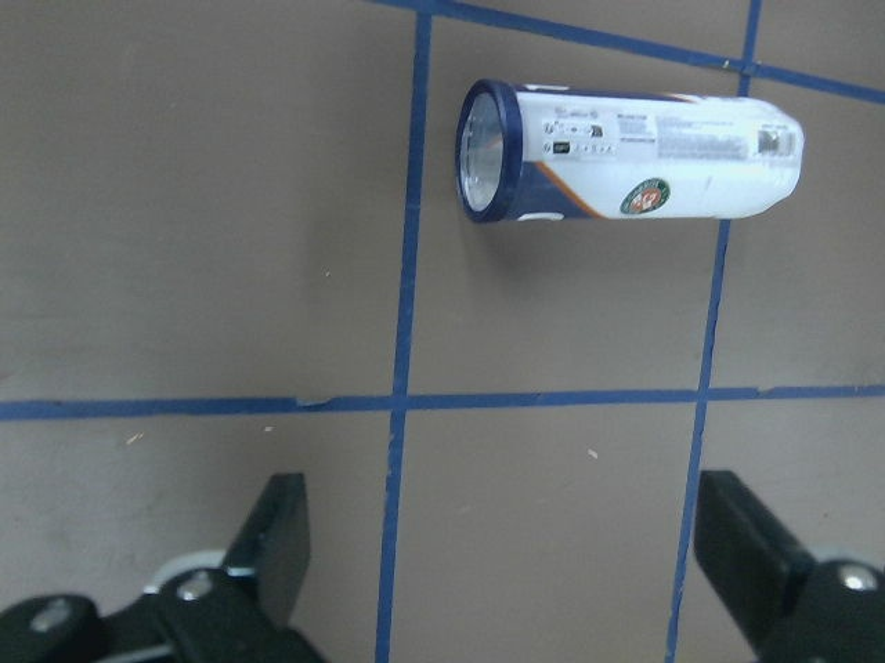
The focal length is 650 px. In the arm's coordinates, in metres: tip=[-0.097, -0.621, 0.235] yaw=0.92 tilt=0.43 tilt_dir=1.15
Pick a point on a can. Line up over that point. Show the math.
Can: pixel (557, 152)
Going straight down, the gripper lands at: (316, 354)
Offset right in the image ≈ 0.116 m
Offset up in the image ≈ 0.111 m
Image right, in the arm's axes = (cos(yaw), sin(yaw)) = (cos(0.92), sin(0.92)) = (0.606, 0.796)
Image up, in the arm's axes = (-sin(yaw), cos(yaw)) = (-0.796, 0.606)
Move = offset right × image right + offset up × image up = 0.116 × (0.606, 0.796) + 0.111 × (-0.796, 0.606) = (-0.018, 0.160) m
New position = tip + move = (-0.097, -0.621) + (-0.018, 0.160) = (-0.115, -0.461) m
Distance to move = √((-0.018)² + 0.160²) = 0.161 m
Lined up before the move (within 0.02 m)? 0.161 ≥ 0.02, so no
